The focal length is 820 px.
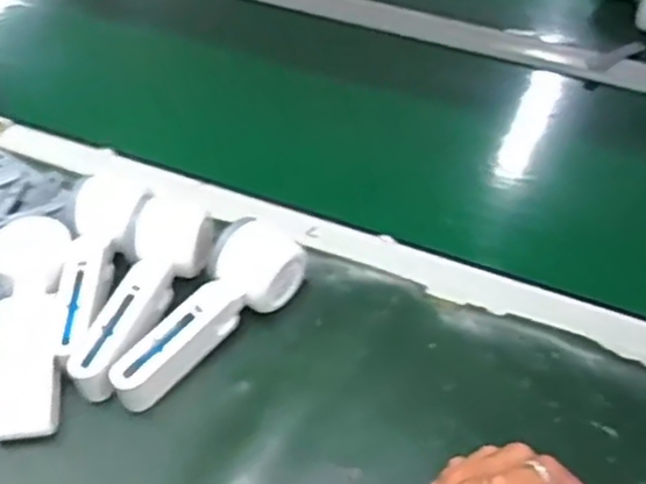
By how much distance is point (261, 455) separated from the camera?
0.55 metres

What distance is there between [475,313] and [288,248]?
0.15 metres

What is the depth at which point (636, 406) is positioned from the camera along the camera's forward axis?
1.883ft

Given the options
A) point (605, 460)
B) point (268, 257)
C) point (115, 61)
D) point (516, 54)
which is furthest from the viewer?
point (115, 61)

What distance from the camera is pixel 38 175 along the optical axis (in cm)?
72.0

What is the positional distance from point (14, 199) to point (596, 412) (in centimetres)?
49.9

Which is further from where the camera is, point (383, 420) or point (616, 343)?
point (616, 343)

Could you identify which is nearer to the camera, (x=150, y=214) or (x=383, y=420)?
(x=383, y=420)

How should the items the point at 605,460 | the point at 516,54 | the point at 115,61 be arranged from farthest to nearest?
the point at 115,61 > the point at 516,54 > the point at 605,460

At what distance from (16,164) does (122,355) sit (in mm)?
261

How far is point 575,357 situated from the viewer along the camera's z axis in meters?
0.59

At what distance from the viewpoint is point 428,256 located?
0.67m

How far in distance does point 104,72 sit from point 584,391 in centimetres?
76.2

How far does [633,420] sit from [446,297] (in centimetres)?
16.1

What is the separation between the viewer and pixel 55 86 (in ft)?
3.57

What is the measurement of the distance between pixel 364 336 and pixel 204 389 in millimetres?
125

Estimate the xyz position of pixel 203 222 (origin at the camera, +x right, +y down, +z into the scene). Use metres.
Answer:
(-0.094, -0.015, 0.639)

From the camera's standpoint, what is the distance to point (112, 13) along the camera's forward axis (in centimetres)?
104.0

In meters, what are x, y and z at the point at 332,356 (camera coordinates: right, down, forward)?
(0.007, 0.085, 0.605)

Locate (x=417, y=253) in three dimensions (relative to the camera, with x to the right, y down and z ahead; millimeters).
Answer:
(77, 9, 671)

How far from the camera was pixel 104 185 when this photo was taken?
658mm

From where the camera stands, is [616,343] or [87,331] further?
[616,343]

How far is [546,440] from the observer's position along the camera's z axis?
21.92 inches
